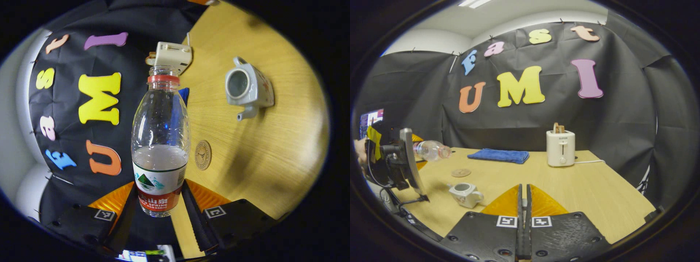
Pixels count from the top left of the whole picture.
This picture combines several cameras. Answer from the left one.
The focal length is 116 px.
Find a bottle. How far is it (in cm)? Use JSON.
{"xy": [160, 145], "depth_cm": 9.6}
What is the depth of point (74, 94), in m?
0.57
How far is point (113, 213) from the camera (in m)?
0.07
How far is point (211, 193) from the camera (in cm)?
10.0
